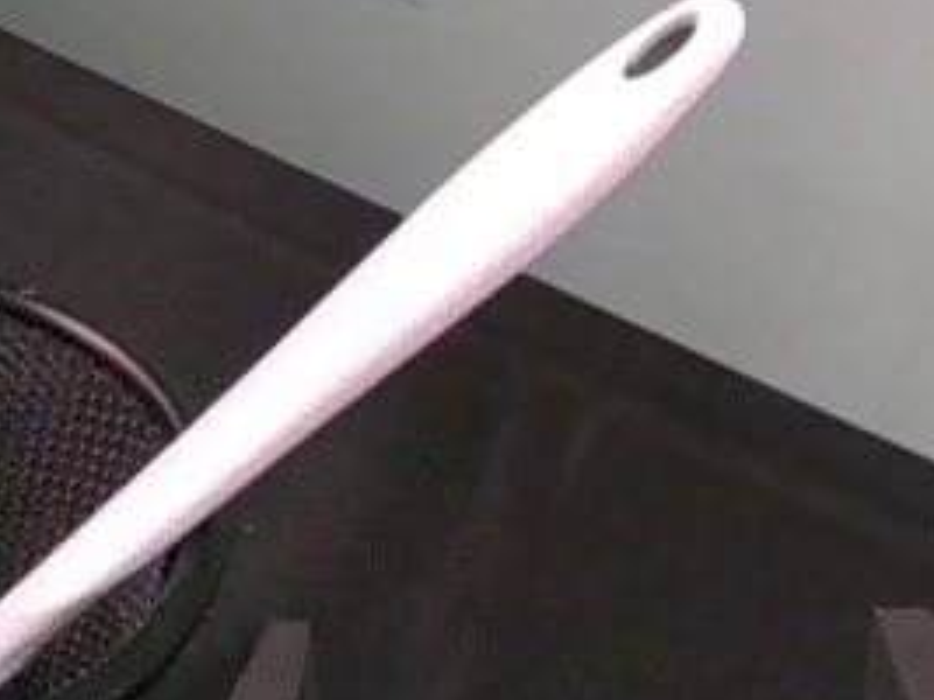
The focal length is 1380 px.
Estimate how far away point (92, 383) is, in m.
0.199
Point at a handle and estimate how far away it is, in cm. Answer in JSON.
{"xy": [557, 159], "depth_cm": 16.3}
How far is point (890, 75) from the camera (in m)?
0.704
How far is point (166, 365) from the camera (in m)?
0.358
